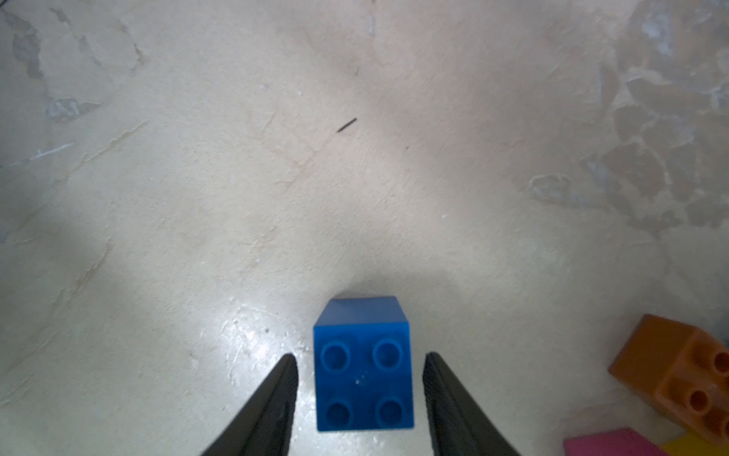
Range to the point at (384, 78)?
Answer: 13 cm or so.
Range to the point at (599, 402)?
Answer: 12 cm or so.
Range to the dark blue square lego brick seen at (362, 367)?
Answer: 8 cm or so.
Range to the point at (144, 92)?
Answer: 13 cm or so.
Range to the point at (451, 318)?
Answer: 12 cm or so.
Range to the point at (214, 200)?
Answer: 13 cm or so.
